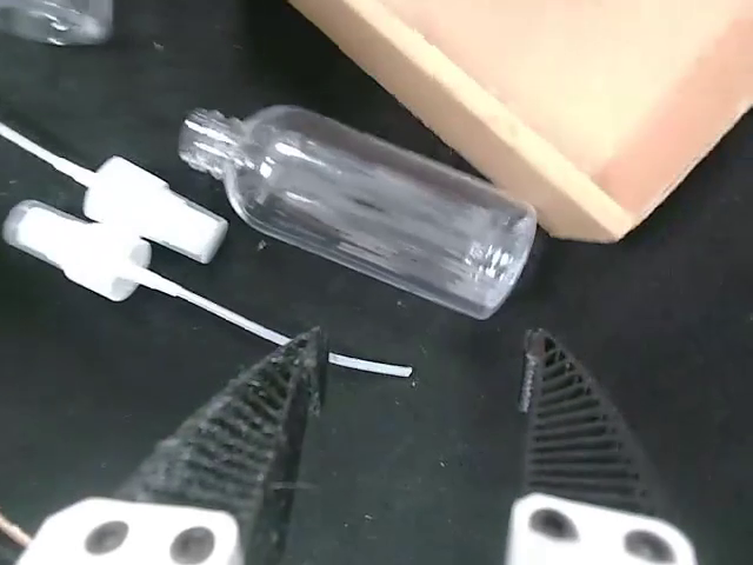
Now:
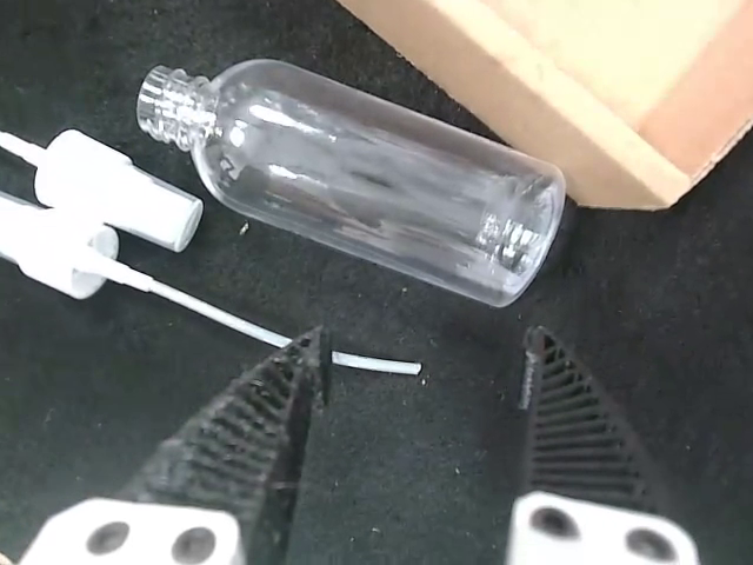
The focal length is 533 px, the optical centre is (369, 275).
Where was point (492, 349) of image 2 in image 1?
[474, 356]
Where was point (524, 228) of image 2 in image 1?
[502, 253]
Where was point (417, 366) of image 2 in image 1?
[408, 369]
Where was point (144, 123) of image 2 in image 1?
[184, 154]
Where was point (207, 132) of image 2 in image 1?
[239, 164]
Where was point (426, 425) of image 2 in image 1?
[415, 423]
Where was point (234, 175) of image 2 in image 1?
[260, 201]
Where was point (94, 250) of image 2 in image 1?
[130, 259]
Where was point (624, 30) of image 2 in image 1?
[592, 87]
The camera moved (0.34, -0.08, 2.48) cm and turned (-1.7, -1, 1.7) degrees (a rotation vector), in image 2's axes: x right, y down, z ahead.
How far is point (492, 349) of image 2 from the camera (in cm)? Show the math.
Match in image 1: (474, 356)
Lens distortion: small
With the camera's turn undone = (474, 356) rotated by (1.7, 1, -1.7) degrees = (485, 337)
Disparity in y = 337 - 349 = -12 px
Pixels from centre = 337 - 275 = 62 px
Depth = (focal length * move down - pixels from centre * move ahead) / disparity = (533 * (-0.08) - 62 * 2.48) / (-12) = (-42.64 - 153.76) / (-12) = -196.4 / (-12) = 16.4 cm
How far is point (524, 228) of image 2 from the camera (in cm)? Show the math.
Match in image 1: (502, 253)
Lens distortion: small
With the camera's turn undone = (502, 253) rotated by (1.7, 1, -1.7) degrees = (511, 233)
Disparity in x = 511 - 524 = -13 px
Pixels from centre = 511 - 369 = 142 px
Depth = (focal length * move right - pixels from centre * move ahead) / disparity = (533 * 0.34 - 142 * 2.48) / (-13) = (181.22 - 352.16) / (-13) = -170.94 / (-13) = 13.1 cm
